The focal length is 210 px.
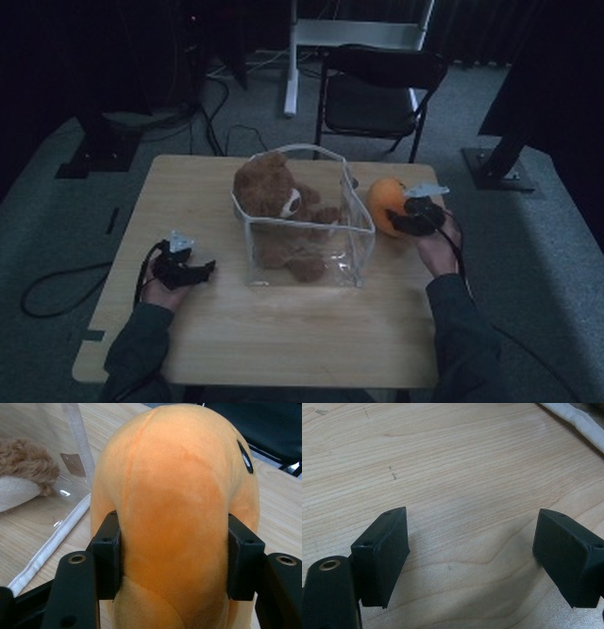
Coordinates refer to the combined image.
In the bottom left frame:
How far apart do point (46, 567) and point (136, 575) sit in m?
0.136

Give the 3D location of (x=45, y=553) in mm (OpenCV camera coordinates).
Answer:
(-97, 34, 185)

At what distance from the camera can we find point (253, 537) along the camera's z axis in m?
0.077

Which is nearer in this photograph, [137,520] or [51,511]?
[137,520]

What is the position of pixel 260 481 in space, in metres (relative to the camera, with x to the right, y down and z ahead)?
(0.153, -0.048, 0.289)

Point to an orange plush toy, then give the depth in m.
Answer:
[180, 511], 0.075 m

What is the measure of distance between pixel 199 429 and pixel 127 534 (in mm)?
53

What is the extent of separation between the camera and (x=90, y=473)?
7.93 inches

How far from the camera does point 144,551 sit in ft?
0.258

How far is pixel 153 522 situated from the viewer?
0.077 metres

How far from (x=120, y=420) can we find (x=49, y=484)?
0.174 m

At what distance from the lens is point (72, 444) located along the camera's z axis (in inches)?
6.82

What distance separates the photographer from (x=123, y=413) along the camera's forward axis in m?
0.321

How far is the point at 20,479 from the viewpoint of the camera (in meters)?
0.170

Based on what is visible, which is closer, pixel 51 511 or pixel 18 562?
pixel 18 562

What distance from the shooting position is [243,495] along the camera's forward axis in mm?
104

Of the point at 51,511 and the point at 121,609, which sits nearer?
the point at 121,609
